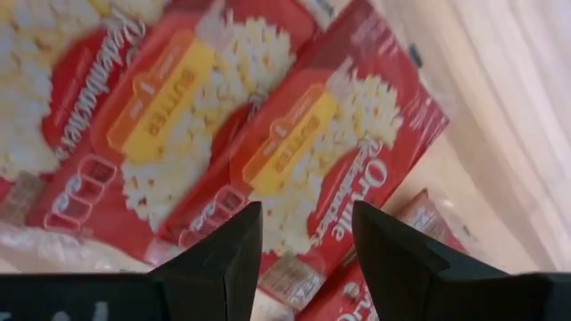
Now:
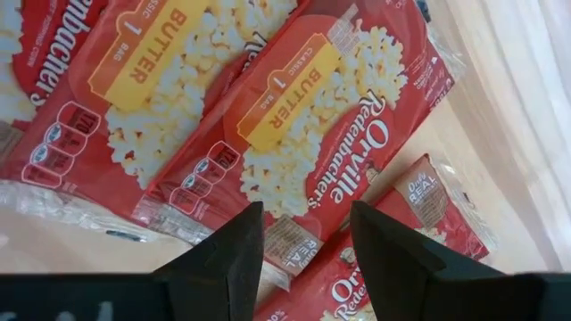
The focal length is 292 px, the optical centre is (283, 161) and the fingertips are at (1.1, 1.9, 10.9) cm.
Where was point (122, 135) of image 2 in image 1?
[136, 183]
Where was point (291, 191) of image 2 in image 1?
[294, 230]
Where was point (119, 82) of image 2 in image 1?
[134, 136]
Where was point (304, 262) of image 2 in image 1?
[308, 297]
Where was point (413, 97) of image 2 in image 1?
[409, 137]
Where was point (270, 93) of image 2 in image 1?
[273, 140]
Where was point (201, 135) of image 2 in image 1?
[208, 180]
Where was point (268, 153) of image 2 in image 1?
[272, 196]
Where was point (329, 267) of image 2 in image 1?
[333, 302]
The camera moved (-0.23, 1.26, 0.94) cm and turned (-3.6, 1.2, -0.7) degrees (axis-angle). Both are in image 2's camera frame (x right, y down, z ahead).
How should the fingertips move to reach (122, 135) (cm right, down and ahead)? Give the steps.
Match in image 1: (136, 183)
Lens distortion: small
With the camera's turn undone = (136, 183) rotated by (3.6, -1.2, 0.7) degrees = (128, 163)
Shift in y = 163 - 135 = 28 px
Pixels from centre = 163 - 161 = 2 px
Depth = (focal length * move down - pixels from centre * move ahead) / shift = (292 * 1.26 - 2 * 0.94) / 28 = (367.92 - 1.88) / 28 = 366.04 / 28 = 13.1 cm
Right of the camera = (x - centre x) * depth / focal length = (122 - 283) * 13.1 / 292 = -7.2 cm
Down from the camera = (y - centre y) * depth / focal length = (135 - 161) * 13.1 / 292 = -1.2 cm
Offset = (right, down, depth) - fingertips = (-7.2, -1.2, 13.1) - (1.1, 1.9, 10.9) = (-8.3, -3.1, 2.2) cm
If I closed now, would that point be between the fingertips? no
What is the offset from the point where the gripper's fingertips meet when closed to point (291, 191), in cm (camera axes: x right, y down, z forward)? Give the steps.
Match in image 1: (294, 230)
Lens distortion: small
With the camera's turn undone = (294, 230) rotated by (3.6, -1.2, 0.7) degrees = (287, 211)
Shift in y = 211 - 191 = 20 px
Pixels from centre = 211 - 161 = 50 px
Depth = (focal length * move down - pixels from centre * move ahead) / shift = (292 * 1.26 - 50 * 0.94) / 20 = (367.92 - 47) / 20 = 320.92 / 20 = 16.0 cm
Right of the camera = (x - centre x) * depth / focal length = (291 - 283) * 16.0 / 292 = 0.4 cm
Down from the camera = (y - centre y) * depth / focal length = (191 - 161) * 16.0 / 292 = 1.6 cm
Offset = (right, down, depth) - fingertips = (0.4, 1.6, 16.0) - (1.1, 1.9, 10.9) = (-0.7, -0.3, 5.1) cm
If I closed now, would that point be between the fingertips? no
